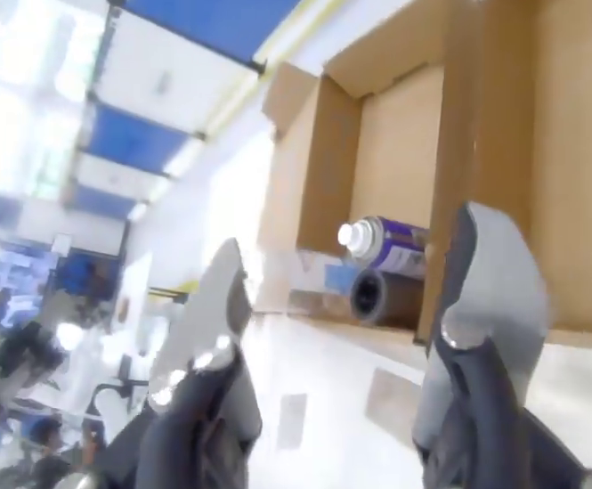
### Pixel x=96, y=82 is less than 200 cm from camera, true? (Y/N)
N

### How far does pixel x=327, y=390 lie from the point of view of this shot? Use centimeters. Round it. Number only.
53

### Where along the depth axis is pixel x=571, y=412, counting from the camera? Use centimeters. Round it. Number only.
27

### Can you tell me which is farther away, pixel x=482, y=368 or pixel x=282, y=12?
pixel x=282, y=12

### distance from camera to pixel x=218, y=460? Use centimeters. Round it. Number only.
8

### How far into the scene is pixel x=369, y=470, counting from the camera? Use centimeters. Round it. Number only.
43

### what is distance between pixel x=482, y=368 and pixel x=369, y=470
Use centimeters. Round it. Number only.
41

